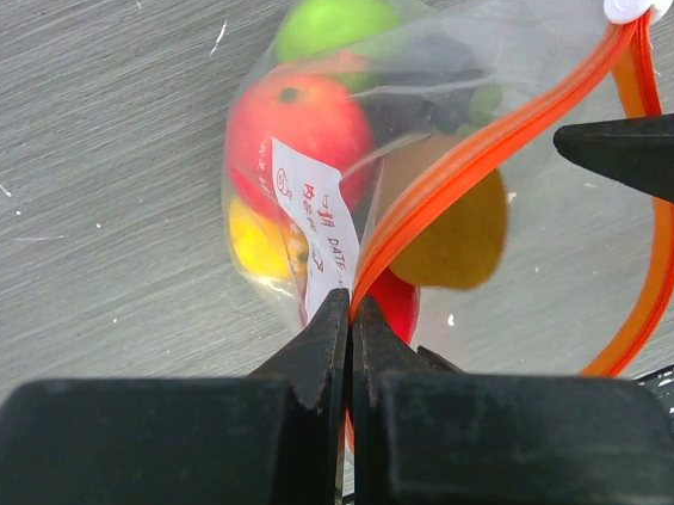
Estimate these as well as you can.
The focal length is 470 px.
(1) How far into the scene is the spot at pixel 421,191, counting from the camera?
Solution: 114mm
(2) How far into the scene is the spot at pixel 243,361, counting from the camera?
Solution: 373mm
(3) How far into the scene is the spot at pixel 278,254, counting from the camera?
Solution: 292mm
